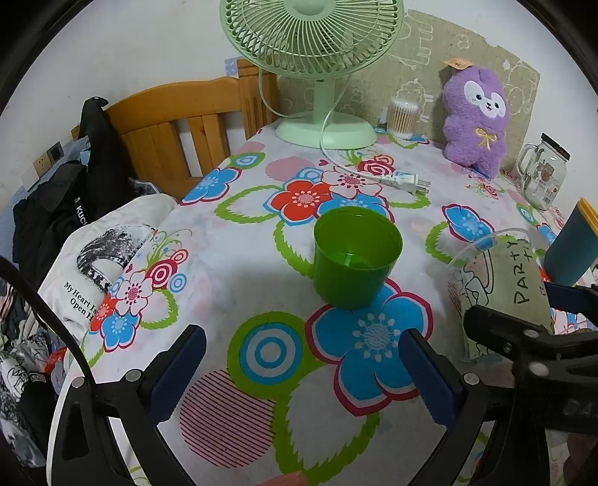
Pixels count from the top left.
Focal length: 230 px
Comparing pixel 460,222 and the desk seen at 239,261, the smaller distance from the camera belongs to the desk seen at 239,261.
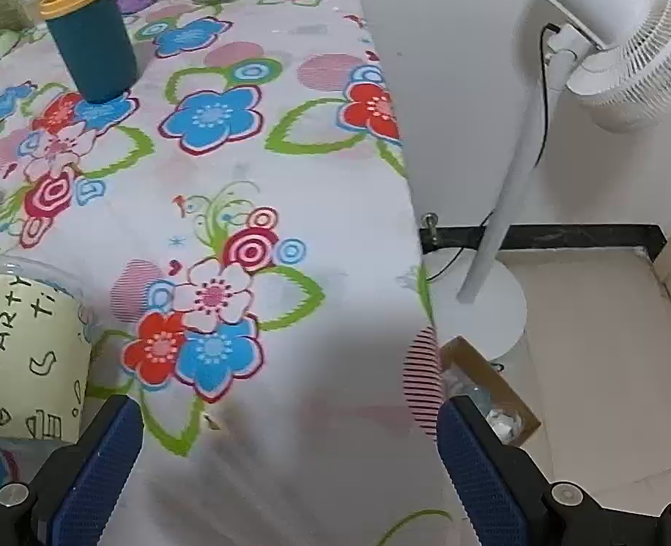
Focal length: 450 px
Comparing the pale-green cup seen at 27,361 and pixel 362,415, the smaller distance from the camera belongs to the pale-green cup seen at 27,361.
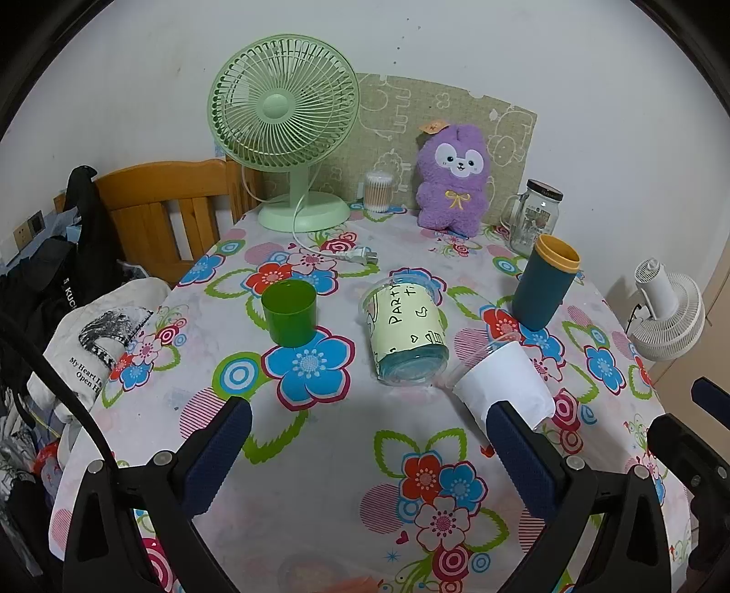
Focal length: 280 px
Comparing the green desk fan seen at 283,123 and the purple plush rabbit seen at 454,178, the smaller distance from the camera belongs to the green desk fan.
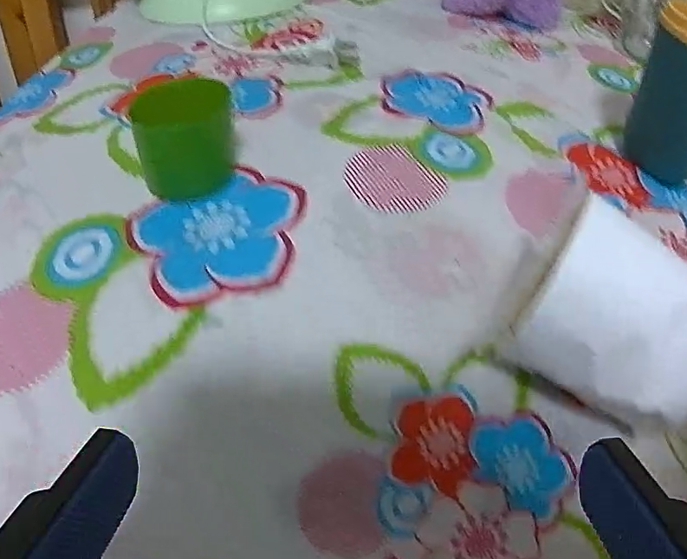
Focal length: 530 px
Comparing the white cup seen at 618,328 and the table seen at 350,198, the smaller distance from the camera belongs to the white cup.
